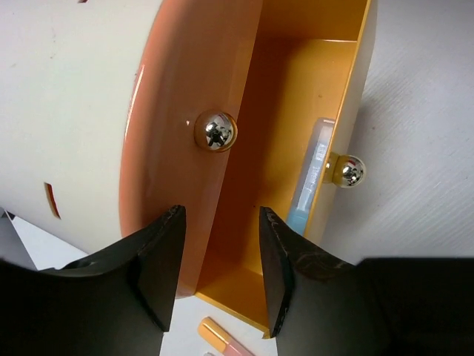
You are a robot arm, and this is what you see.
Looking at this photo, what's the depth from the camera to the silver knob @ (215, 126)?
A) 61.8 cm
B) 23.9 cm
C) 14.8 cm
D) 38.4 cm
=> C
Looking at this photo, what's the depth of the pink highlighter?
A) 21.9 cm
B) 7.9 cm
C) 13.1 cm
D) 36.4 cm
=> D
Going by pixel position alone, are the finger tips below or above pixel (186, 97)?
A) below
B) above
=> A
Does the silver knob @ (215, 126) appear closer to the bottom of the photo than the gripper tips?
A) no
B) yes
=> A
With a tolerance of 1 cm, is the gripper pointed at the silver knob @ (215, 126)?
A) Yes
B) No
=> B
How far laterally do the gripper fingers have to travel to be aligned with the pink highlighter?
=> Left 1.0 cm
